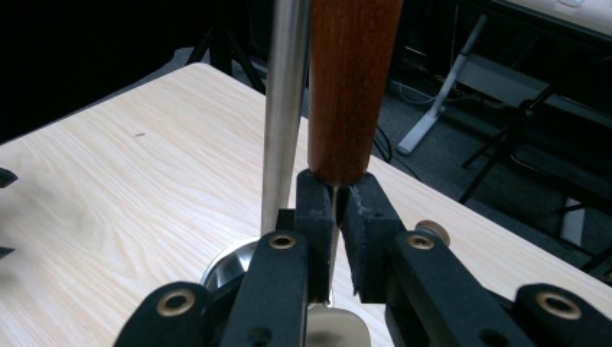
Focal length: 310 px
* **the point at [388, 153] camera distance:** 1689 mm
* **the point at [516, 133] camera depth:** 1018 mm
* **the point at [82, 286] range from camera:** 332 mm
* **viewer distance to the point at [576, 256]:** 1409 mm
